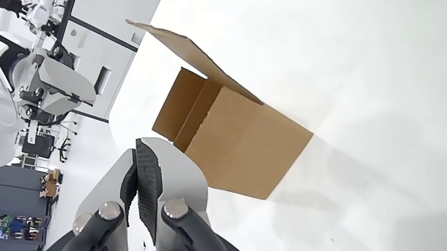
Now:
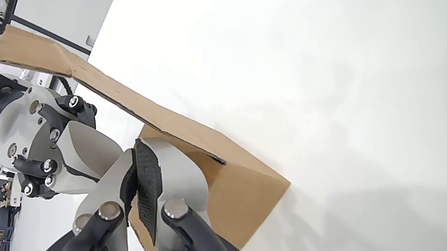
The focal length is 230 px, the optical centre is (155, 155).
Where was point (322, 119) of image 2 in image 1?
[345, 83]
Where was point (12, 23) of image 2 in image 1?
[68, 23]
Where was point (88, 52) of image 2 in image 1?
[134, 49]
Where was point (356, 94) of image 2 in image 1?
[371, 62]
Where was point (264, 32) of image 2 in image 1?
[300, 20]
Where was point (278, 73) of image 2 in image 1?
[311, 51]
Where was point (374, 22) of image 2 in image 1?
[386, 8]
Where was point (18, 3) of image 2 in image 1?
[75, 5]
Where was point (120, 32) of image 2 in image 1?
[168, 27]
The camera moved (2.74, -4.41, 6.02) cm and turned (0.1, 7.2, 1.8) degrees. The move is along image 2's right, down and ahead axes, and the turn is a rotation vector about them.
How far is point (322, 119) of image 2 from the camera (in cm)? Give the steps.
In image 1: (345, 83)
Lens distortion: too large to triangulate
Depth by eye: about 14.9 cm
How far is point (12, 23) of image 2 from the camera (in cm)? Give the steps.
In image 1: (68, 23)
Lens distortion: too large to triangulate
Depth by eye: about 68.8 cm
